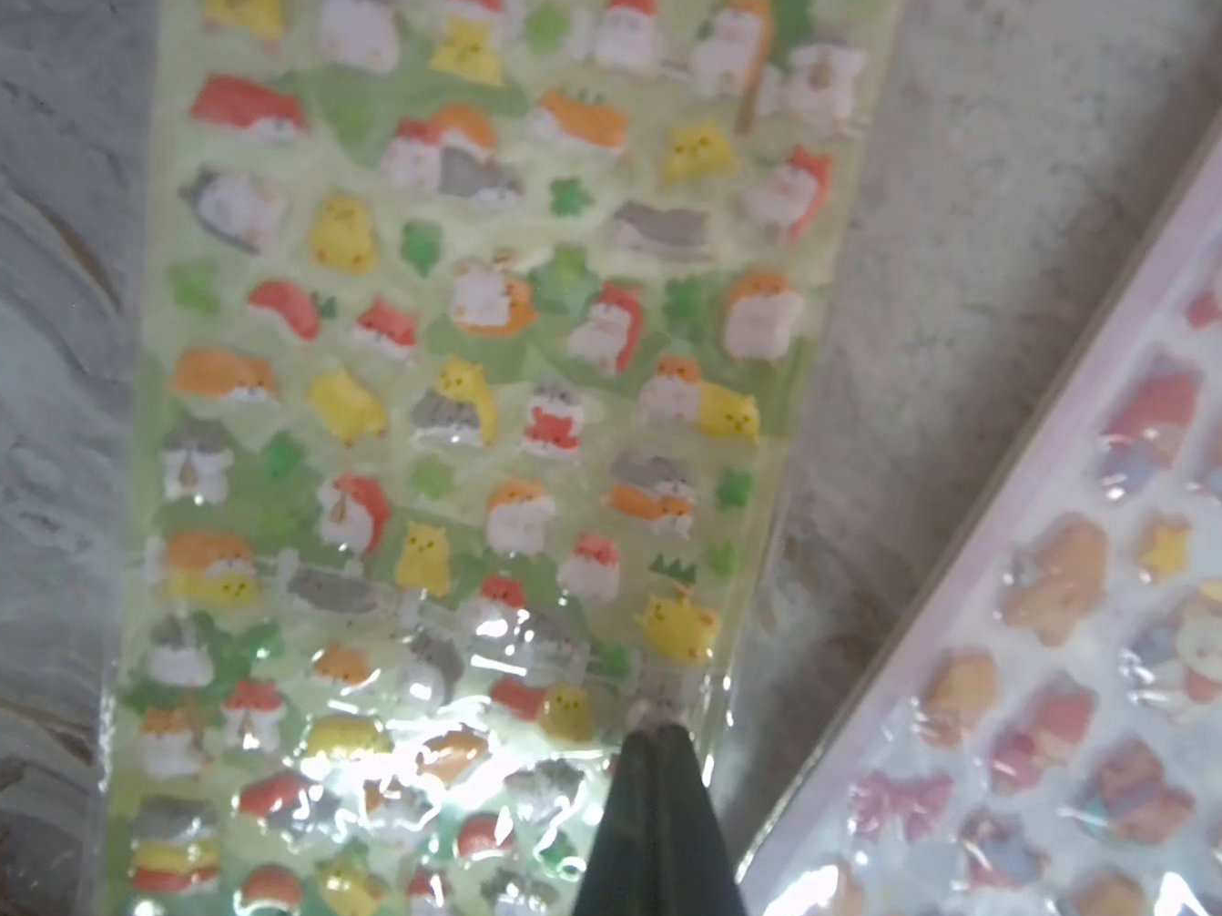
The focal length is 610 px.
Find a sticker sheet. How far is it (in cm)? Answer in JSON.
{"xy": [523, 76], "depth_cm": 8.5}
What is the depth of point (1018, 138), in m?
0.08
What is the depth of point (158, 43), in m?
0.09
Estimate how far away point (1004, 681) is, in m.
0.09
